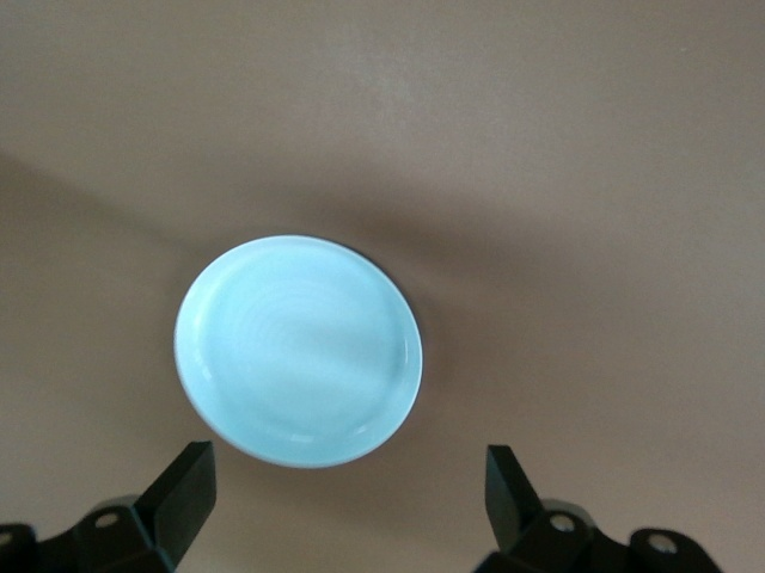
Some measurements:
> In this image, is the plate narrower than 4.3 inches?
no
